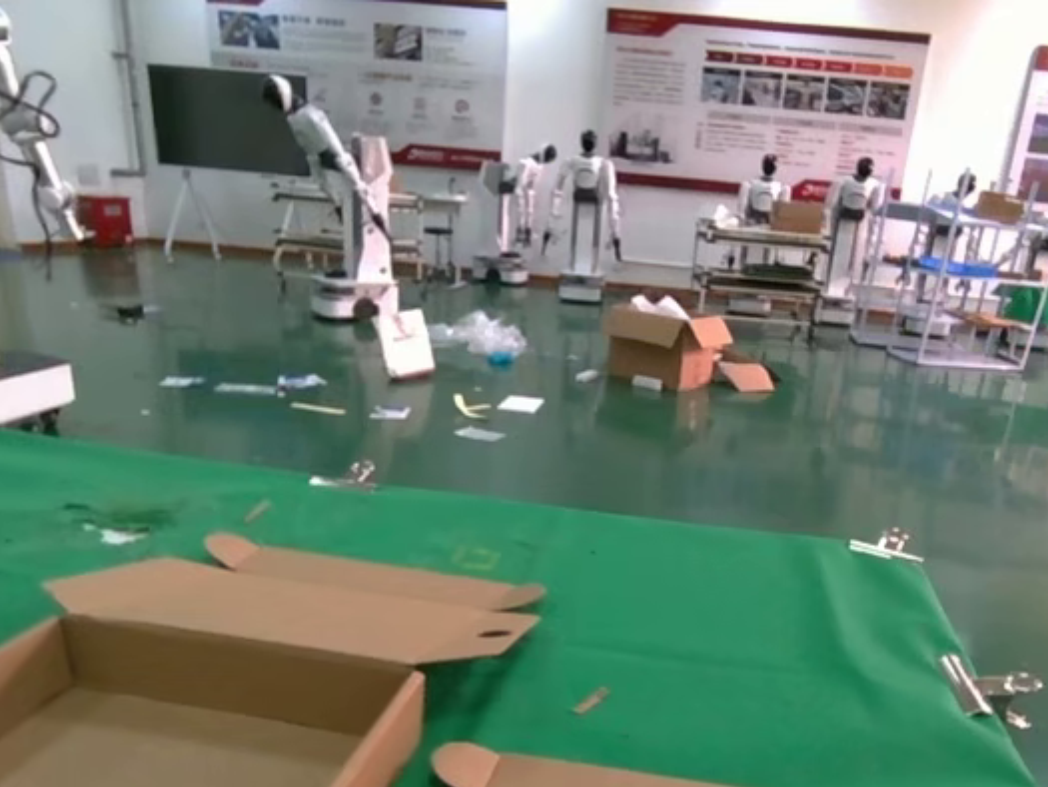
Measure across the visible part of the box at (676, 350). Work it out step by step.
Real size ≈ 63.4 cm
Opposite edges: (609, 343), (716, 355)
Apparent size = √((716 − 609)² + (355 − 343)²) = 108 px
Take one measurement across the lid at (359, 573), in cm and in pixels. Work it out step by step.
Real size ≈ 29.3 cm
Opposite edges: (207, 548), (530, 603)
Apparent size = √((530 − 207)² + (603 − 548)²) = 328 px
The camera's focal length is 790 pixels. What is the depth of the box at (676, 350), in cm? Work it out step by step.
Depth = focal length × real size / apparent size = 790 × 63.4 / 108 = 463.8 cm
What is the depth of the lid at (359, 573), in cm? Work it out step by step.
Depth = focal length × real size / apparent size = 790 × 29.3 / 328 = 70.6 cm
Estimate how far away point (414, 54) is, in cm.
651.5
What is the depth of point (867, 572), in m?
0.790
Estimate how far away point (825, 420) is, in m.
4.277
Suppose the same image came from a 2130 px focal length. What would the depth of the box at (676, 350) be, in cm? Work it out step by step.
Depth = focal length × real size / apparent size = 2130 × 63.4 / 108 = 1250.4 cm
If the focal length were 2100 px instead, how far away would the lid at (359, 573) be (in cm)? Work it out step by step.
Depth = focal length × real size / apparent size = 2100 × 29.3 / 328 = 187.6 cm
